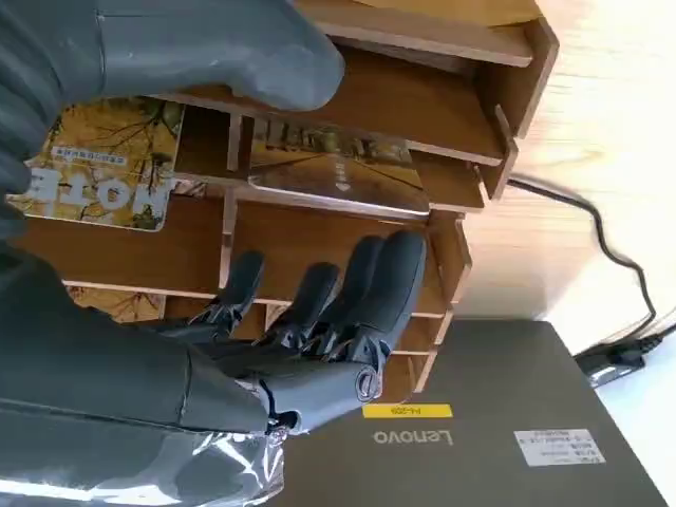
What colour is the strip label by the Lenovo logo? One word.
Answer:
Yellow
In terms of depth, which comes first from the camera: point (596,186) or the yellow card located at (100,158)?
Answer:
The yellow card located at (100,158)
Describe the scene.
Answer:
A dark grey robotic hand reaches in from the left over a wooden rack with several compartments, which holds flat items printed with autumn trees. A dark Lenovo laptop lies at the bottom right, and a black cable runs across the light wooden surface on the right.
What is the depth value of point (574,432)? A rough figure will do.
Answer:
37 cm
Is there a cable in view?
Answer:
Yes, on the right.
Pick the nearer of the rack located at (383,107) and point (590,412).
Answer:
The rack located at (383,107)
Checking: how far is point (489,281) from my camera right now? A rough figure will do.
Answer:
41 cm
